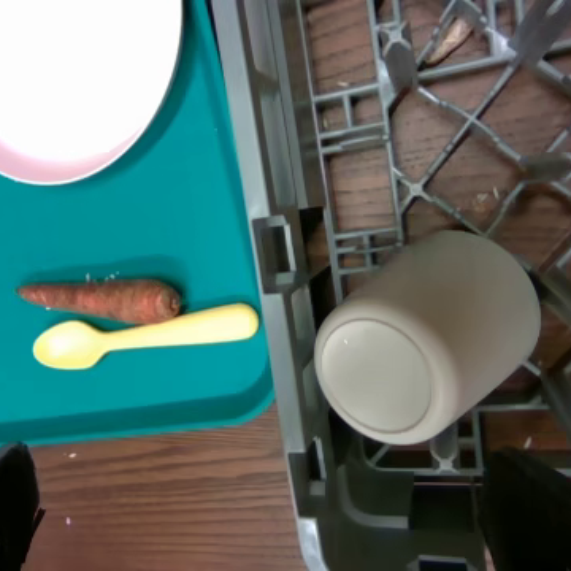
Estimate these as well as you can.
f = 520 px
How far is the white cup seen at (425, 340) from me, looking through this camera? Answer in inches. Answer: Roughly 6.5 in
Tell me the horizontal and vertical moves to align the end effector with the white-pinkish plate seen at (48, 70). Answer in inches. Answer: Left by 5.2 in, up by 2.3 in
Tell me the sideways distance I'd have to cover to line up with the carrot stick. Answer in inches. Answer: Left by 2.7 in
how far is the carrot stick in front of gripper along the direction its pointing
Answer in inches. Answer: Roughly 7.8 in
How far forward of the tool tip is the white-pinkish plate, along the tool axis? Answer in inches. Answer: Roughly 10.7 in
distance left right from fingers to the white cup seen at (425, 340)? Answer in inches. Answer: Right by 2.1 in
